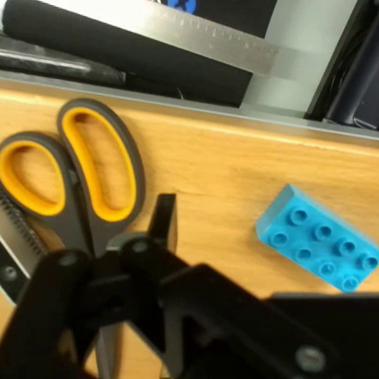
Input: would the blue block located at (319, 239) be more than 10mm across
A) No B) Yes
Output: B
Input: What does the blue block located at (319, 239) measure lengthwise?
A) 71mm B) 195mm C) 117mm D) 324mm
Output: A
Input: How far are the blue block located at (319, 239) and the scissors located at (106, 226) from each other?
A) 81mm B) 119mm
Output: B
